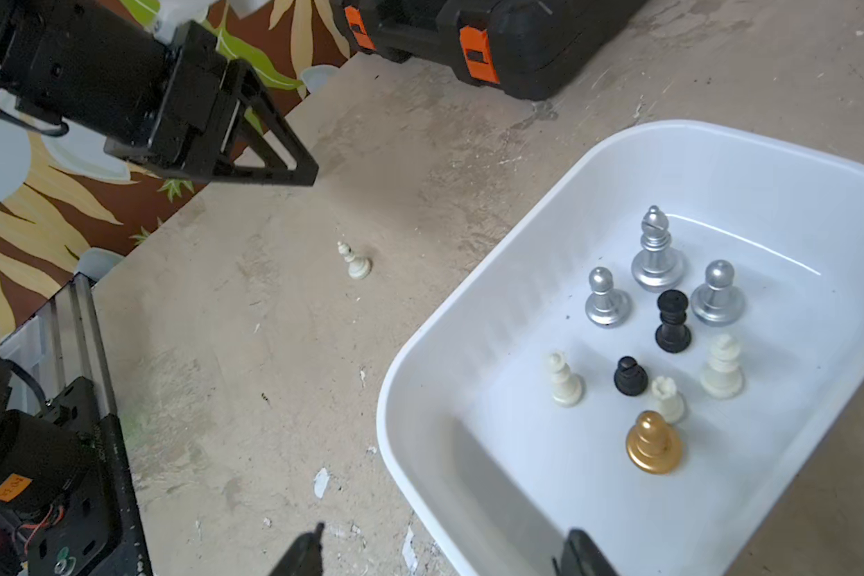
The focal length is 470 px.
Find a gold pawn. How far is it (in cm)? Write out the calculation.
Location: (655, 450)
Edge pixels: (633, 425), (675, 467)
Span in the image = sqrt((675 - 633)^2 + (467 - 425)^2) = 59 px
Real span: about 2.8 cm
Distance from the camera = focal length * real span / span in the image = 470 * 2.8 / 59 = 22.3 cm
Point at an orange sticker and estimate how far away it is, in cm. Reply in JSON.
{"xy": [17, 481], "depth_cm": 35.0}
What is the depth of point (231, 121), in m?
0.254
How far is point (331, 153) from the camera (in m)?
0.535
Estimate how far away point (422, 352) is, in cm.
26.2
